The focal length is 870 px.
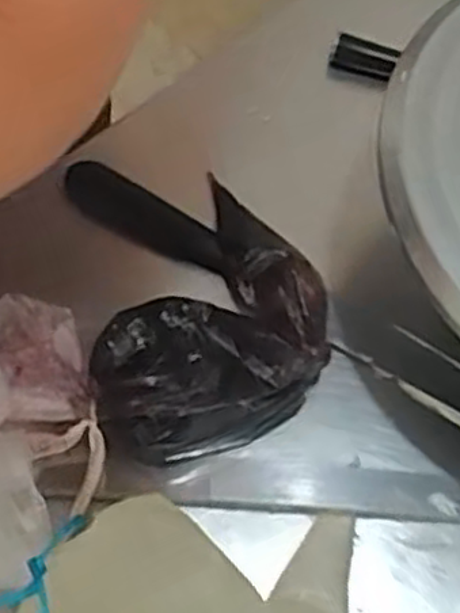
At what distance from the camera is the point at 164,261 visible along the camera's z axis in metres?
0.549

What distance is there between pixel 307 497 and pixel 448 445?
90 mm

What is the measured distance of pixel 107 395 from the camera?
470 mm

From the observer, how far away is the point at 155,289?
545mm

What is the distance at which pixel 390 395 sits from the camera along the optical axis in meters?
0.521

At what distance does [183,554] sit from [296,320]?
150 millimetres

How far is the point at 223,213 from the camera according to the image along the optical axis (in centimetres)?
55.1

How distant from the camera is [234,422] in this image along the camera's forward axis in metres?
0.473

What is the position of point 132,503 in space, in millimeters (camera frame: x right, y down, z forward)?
(-48, 98, 438)

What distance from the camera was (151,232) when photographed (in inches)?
22.00

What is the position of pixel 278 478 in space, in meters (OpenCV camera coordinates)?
(0.028, 0.096, 0.487)

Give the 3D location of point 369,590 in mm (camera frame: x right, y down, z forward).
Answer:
(74, 151, 458)

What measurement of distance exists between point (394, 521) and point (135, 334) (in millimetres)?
175

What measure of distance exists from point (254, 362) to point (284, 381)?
0.066 ft

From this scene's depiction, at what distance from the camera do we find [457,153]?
1.403ft

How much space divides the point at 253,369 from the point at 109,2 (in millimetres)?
250

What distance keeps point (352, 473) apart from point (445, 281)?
14.8 cm

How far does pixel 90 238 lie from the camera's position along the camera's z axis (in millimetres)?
566
